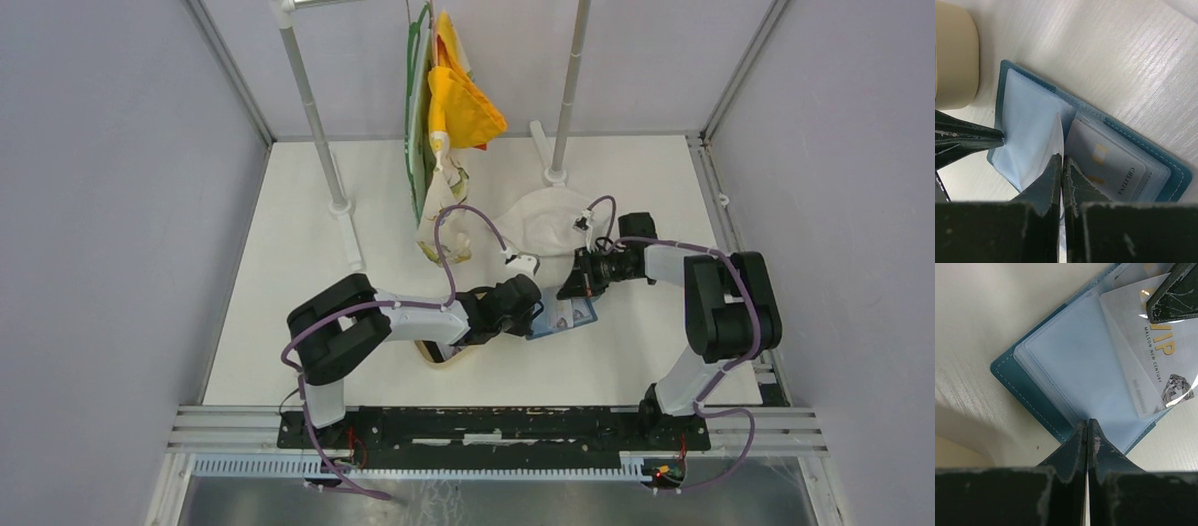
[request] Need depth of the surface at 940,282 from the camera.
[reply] It's about 13.1 cm away.
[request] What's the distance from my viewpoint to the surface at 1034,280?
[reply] 14.0 cm from the camera.
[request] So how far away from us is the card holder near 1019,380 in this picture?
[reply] The card holder near 1019,380 sits about 13.7 cm away.
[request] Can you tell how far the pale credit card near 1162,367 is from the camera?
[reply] 14.7 cm.
